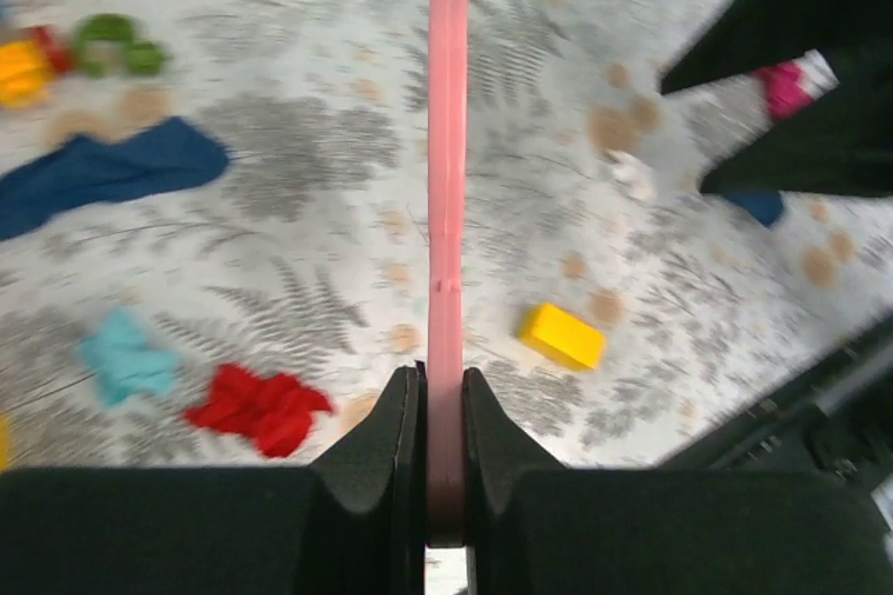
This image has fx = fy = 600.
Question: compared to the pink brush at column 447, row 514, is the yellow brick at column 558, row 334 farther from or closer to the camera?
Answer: farther

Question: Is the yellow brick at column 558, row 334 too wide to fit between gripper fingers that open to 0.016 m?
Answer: yes

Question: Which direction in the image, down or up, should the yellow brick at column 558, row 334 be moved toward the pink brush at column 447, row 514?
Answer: down

